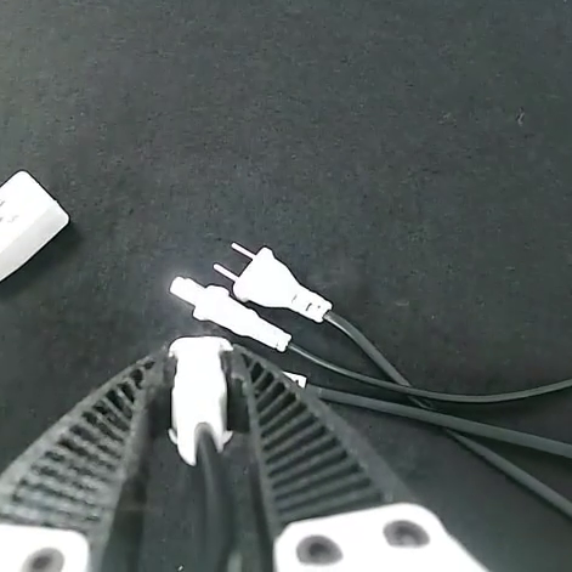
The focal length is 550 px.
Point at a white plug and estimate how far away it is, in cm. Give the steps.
Location: (213, 301)
Endpoints: (171, 288), (288, 334)
Apparent size = √((288 - 171)² + (334 - 288)²) = 126 px
Physical size ≈ 5.2 cm
Depth = focal length × physical size / apparent size = 550 × 5.2 / 126 = 22.7 cm
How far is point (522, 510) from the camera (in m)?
0.189
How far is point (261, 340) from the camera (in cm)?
21.7
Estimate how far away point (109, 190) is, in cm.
24.9
